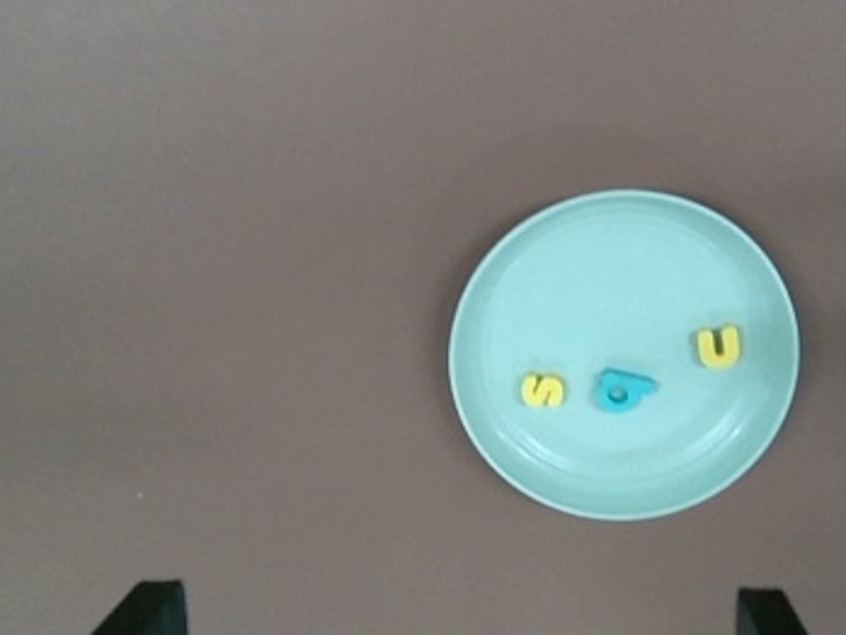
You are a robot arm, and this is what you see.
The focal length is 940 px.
How far past the fingertips, in the pointing direction, is the blue plate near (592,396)?
Answer: around 15.4 inches
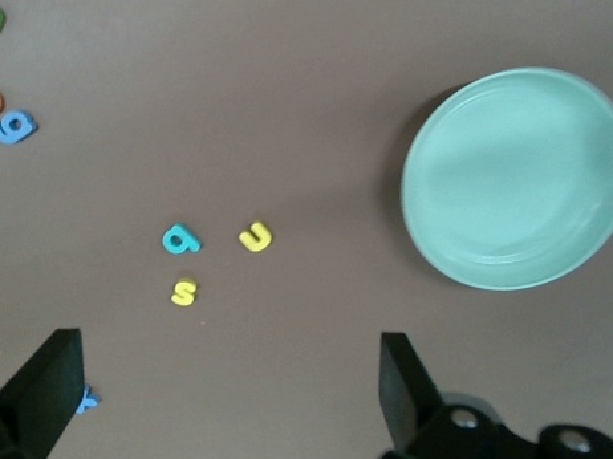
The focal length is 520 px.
How far past the fingertips, in the pointing direction, is the plate near (519,174)?
Answer: around 11.7 inches
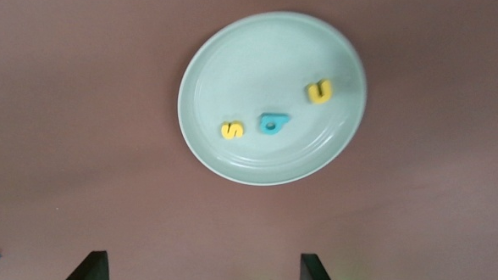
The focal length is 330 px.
How far past the fingertips, in the pointing direction, is the plate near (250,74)?
Answer: around 7.8 inches
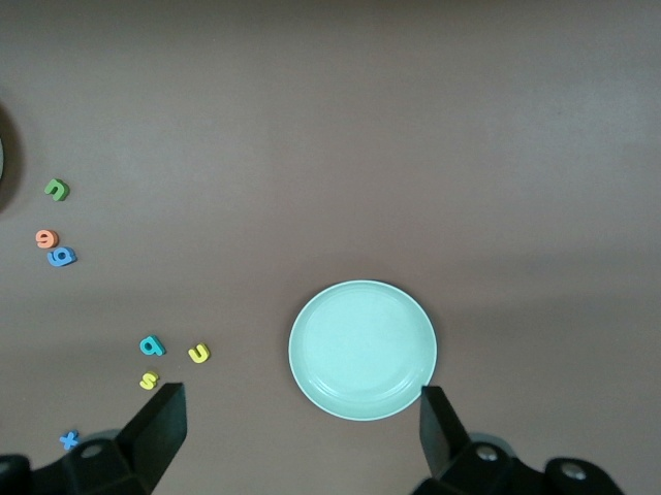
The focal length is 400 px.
How far past the fingertips, in the pointing direction, is the plate near (364,337)?
Answer: around 15.0 inches
